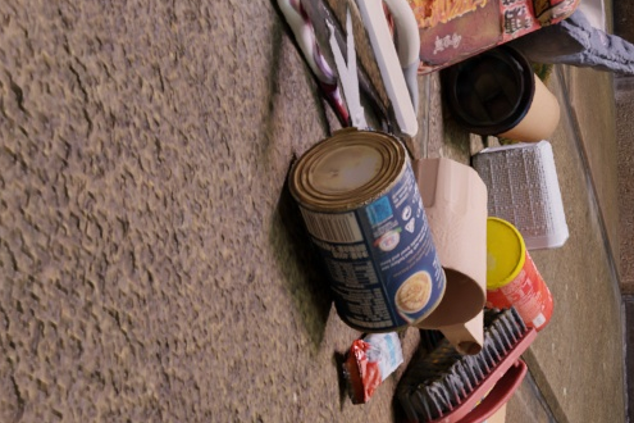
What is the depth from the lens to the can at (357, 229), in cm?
73.4
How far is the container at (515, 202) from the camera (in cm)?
128.1
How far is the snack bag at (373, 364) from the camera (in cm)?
81.8
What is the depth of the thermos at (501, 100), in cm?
117.8
